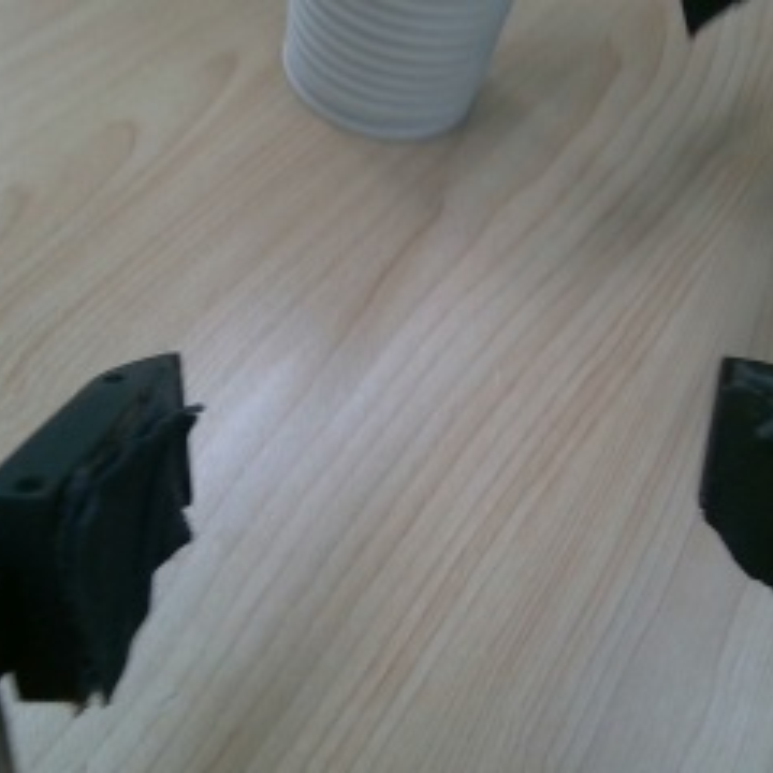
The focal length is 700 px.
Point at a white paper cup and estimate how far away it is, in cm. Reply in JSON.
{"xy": [384, 56], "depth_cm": 21.9}
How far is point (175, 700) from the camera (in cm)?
15.0
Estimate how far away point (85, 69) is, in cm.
23.3
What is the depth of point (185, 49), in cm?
24.7
